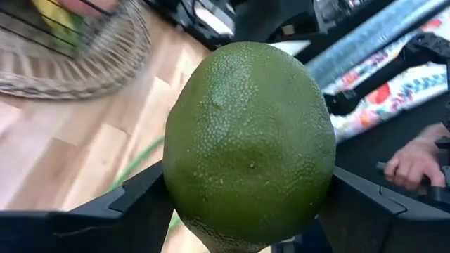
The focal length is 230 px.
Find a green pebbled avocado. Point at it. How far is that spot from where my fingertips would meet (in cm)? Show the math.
Where the fingertips would meet: pixel (247, 168), depth ≈ 11.0 cm
Green pebbled avocado: pixel (249, 141), depth ≈ 7.0 cm
Ahead = object depth − fingertip depth = 7.0 − 11.0 = -4.0 cm
Right of the fingertips ≈ -0.3 cm
Down from the fingertips ≈ -1.5 cm
Straight-line distance = √(ahead² + right² + down²) = √((-4.0)² + (-0.3)² + (-1.5)²) = 4.3 cm
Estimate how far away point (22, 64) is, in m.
0.290
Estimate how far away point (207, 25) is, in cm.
59.4
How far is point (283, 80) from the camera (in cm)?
7.8
